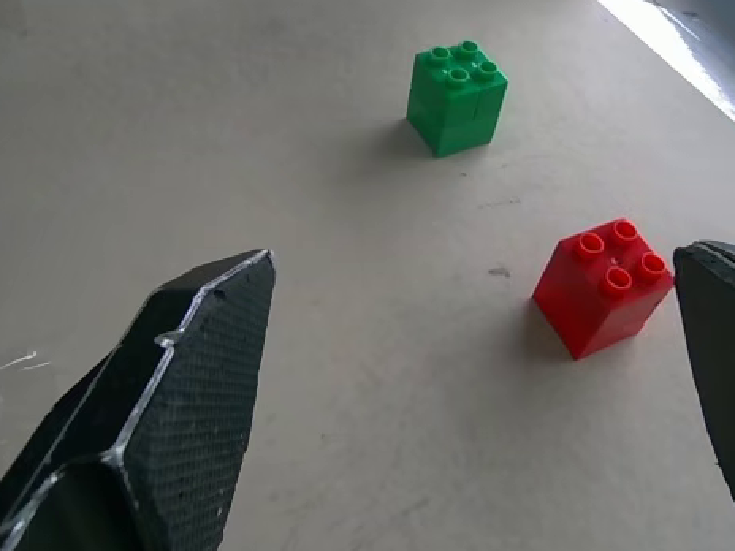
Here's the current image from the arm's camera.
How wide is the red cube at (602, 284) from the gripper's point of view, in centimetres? Looks like 4.4 cm.
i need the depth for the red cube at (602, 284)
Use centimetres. The depth is 20.2 cm.
